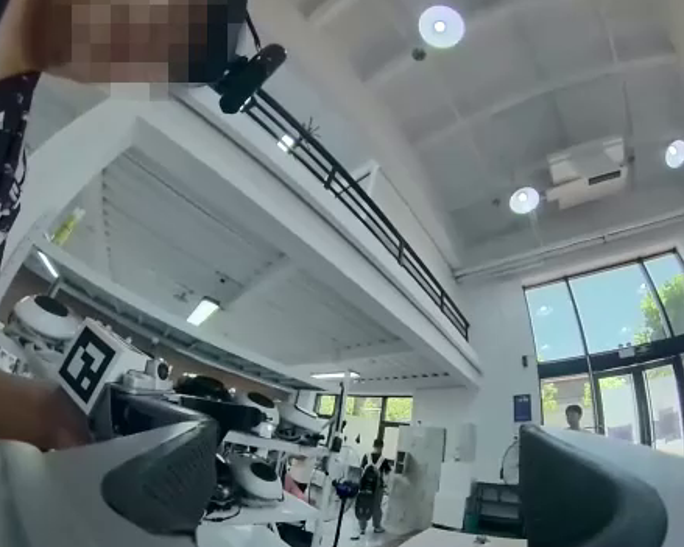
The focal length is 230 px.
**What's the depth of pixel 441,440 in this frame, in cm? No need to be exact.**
About 319 cm

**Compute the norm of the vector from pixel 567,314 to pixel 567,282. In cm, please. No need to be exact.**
About 73 cm

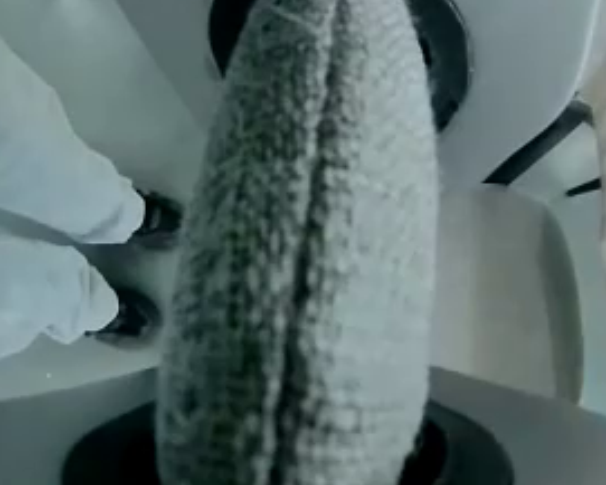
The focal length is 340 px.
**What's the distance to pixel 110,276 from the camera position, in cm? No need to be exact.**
About 82 cm

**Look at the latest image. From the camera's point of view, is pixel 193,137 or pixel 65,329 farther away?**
Pixel 193,137

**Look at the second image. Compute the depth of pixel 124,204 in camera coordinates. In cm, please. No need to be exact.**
About 70 cm

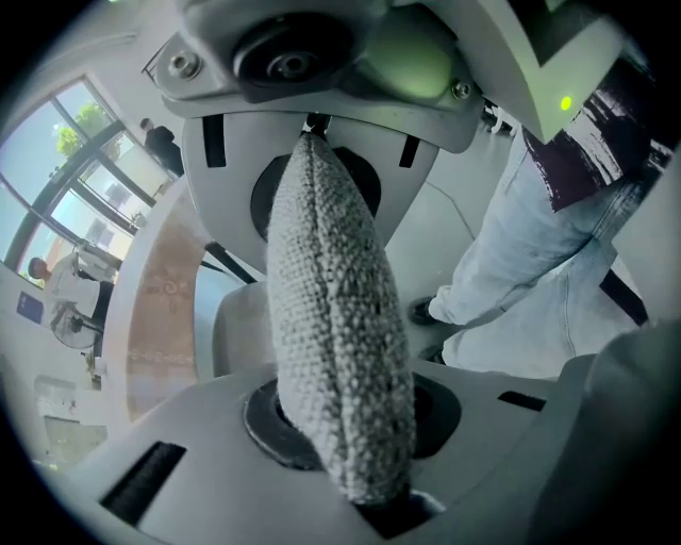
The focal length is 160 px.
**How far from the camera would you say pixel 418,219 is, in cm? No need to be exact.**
About 98 cm

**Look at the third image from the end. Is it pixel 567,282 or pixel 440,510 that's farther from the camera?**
Pixel 567,282

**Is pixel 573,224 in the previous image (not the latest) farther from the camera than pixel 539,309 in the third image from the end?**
Nope

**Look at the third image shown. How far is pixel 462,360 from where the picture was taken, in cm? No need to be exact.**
About 49 cm

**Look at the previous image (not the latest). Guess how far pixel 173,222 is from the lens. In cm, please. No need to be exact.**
About 84 cm

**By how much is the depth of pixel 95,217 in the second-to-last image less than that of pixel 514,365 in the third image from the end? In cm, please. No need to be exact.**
284 cm

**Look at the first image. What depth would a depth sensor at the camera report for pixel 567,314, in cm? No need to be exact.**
About 341 cm

